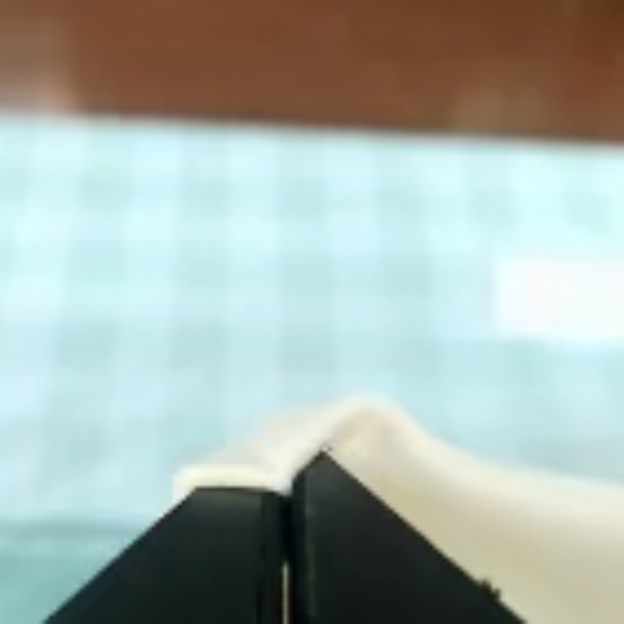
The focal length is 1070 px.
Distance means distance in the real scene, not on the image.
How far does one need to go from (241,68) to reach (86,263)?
24.9 centimetres

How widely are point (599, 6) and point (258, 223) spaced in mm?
456

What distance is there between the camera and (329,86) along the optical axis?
0.91 m

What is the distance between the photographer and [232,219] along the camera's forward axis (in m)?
0.81

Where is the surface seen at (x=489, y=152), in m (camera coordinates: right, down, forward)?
(0.146, -0.132, 0.881)

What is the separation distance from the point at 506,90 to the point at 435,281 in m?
0.24

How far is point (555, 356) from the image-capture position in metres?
0.76

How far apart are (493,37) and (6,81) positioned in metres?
0.44

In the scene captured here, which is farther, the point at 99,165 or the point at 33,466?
the point at 99,165

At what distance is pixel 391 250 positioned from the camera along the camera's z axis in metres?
0.80

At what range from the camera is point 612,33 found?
1009mm

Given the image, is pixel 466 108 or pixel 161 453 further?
pixel 466 108

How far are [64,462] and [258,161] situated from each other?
30.4 centimetres

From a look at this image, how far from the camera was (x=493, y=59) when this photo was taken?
959 millimetres

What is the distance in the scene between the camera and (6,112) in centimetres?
84.7

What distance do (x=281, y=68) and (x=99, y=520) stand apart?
445 millimetres

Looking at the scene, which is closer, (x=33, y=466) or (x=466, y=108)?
(x=33, y=466)

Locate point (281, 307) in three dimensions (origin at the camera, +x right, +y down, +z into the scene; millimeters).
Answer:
(-22, -3, 758)

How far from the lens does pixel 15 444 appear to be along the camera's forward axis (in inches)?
26.34

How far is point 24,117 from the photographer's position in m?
0.85

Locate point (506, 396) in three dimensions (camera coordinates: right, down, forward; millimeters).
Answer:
(133, 58, 729)
